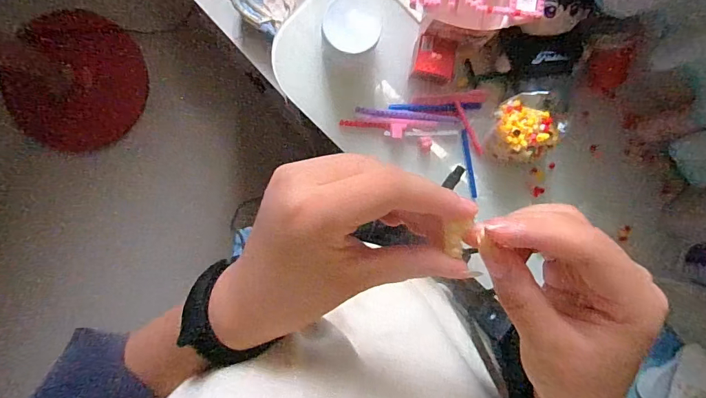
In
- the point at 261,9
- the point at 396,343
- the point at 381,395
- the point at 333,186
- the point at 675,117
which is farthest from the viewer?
the point at 261,9

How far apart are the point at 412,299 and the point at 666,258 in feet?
1.542

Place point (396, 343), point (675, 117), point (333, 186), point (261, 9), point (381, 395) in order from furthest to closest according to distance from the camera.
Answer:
point (261, 9)
point (675, 117)
point (396, 343)
point (381, 395)
point (333, 186)

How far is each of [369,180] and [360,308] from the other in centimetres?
20.3

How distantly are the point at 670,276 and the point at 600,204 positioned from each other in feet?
0.448

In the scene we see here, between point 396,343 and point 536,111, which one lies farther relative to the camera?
point 536,111

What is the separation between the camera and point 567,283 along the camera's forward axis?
19.5 cm

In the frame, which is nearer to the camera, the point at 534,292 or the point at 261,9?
the point at 534,292

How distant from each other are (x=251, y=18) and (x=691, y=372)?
86.7cm

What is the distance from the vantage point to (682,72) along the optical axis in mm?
531

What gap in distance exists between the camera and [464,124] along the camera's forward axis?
0.615 meters

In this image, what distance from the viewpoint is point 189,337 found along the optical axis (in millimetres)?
232

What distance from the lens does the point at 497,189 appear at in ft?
2.070

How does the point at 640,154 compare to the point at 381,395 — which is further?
the point at 640,154

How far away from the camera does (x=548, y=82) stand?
0.589 m

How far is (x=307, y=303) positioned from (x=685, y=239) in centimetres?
62.3

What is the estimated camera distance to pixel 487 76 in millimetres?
600

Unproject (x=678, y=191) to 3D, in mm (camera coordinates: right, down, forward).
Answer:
(453, -11, 585)

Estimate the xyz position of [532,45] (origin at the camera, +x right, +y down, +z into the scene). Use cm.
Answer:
(24.3, -20.9, 57.1)

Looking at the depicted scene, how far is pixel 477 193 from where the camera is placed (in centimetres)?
62.6

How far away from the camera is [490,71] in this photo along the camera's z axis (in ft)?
1.958

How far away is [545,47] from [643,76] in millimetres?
131

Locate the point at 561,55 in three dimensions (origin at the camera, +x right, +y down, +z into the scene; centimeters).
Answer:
(28.5, -19.6, 57.5)
